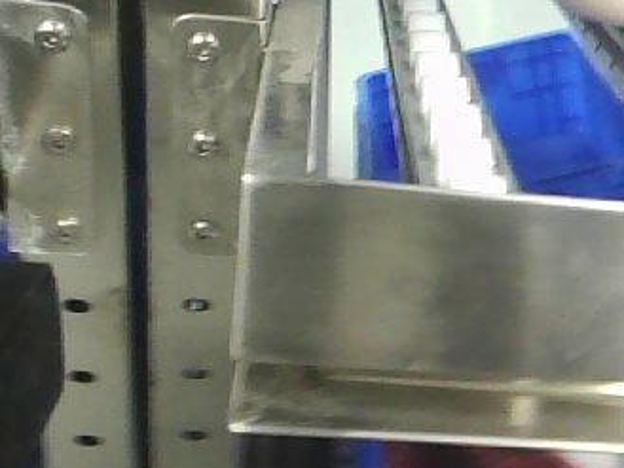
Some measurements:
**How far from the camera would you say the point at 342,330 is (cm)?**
31.4

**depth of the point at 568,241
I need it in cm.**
29.5

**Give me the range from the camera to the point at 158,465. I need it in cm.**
57.4

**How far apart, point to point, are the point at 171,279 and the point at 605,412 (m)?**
0.212

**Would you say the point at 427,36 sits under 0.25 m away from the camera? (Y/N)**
N

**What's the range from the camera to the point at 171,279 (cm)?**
45.6

